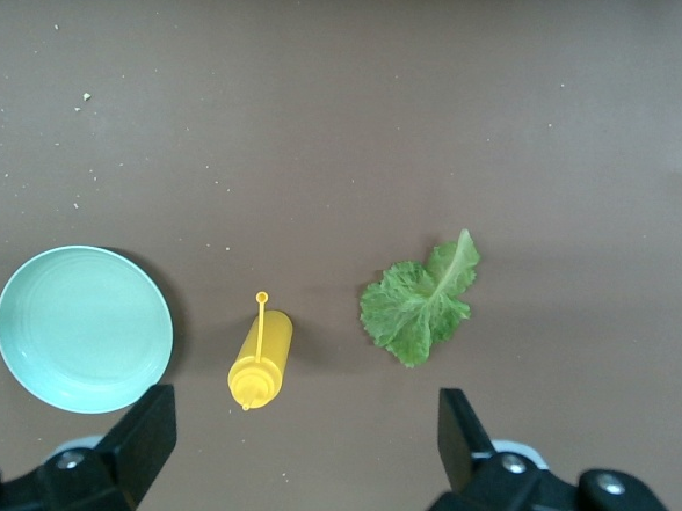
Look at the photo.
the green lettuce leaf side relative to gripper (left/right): Right.
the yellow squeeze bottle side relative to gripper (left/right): Left.
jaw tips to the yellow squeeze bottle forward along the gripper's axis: 21.5 cm.
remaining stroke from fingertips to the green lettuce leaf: 35.0 cm.
